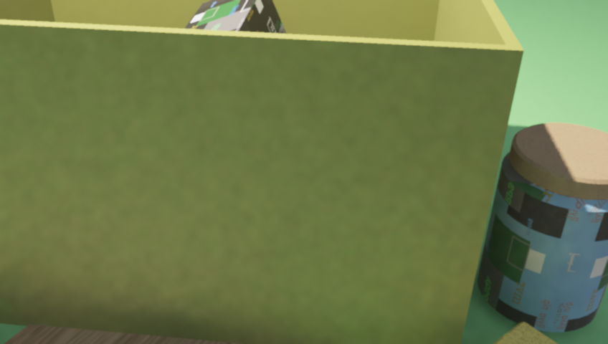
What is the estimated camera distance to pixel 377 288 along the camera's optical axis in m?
0.374

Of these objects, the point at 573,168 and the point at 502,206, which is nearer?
the point at 573,168

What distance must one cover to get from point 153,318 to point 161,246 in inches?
2.53

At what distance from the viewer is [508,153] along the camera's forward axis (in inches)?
16.74

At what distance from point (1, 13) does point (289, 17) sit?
0.259 meters

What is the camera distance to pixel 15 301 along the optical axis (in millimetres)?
414

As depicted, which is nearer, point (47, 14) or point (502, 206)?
point (502, 206)

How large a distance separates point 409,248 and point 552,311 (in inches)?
5.20

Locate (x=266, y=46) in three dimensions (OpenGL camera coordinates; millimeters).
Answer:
(-19, 63, -300)

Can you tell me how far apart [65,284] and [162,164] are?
126 millimetres

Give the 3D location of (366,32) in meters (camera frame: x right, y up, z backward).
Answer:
(0.061, 0.137, -0.589)

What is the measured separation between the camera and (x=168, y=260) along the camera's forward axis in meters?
0.380

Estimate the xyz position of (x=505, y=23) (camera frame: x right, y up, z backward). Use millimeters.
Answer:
(109, 80, -324)

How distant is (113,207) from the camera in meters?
0.362

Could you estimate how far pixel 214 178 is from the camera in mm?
344

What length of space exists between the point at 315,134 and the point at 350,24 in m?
0.294

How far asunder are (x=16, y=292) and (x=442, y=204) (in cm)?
29.0

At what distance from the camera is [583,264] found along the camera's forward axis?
38.9 cm

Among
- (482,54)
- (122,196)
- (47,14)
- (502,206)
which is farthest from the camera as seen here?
(47,14)

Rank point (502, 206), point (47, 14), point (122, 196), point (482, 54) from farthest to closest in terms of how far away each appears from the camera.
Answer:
point (47, 14) → point (502, 206) → point (122, 196) → point (482, 54)

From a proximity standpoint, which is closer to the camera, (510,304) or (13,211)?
(13,211)

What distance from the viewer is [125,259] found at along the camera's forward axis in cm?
38.3

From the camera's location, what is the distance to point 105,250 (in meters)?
0.381
